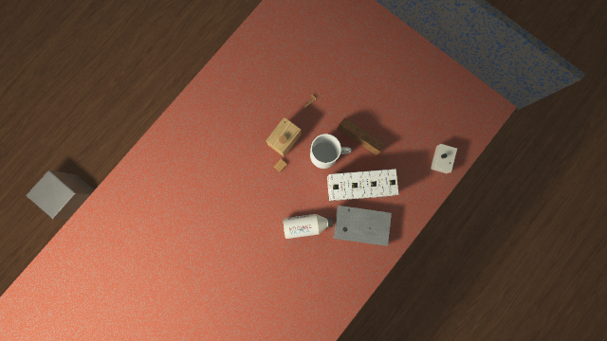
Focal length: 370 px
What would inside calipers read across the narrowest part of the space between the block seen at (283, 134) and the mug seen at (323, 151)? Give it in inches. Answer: 2
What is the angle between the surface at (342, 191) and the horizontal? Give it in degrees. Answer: 0
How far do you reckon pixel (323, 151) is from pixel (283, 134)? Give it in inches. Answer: 6
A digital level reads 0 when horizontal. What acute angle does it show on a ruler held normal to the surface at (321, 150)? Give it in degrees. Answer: 89
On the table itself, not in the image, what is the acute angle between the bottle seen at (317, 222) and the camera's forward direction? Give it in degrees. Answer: 82
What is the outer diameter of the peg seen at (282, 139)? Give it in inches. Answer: 1
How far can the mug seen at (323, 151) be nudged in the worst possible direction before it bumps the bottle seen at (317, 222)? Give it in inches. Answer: 6
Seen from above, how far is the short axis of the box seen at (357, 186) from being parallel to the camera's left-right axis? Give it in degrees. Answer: 85
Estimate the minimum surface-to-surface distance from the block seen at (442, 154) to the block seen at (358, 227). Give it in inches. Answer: 8
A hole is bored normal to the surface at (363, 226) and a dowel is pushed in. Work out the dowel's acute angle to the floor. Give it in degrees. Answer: 89
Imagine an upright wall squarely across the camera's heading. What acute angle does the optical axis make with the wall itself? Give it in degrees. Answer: 7
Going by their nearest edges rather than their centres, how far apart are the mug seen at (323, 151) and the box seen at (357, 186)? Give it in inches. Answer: 1
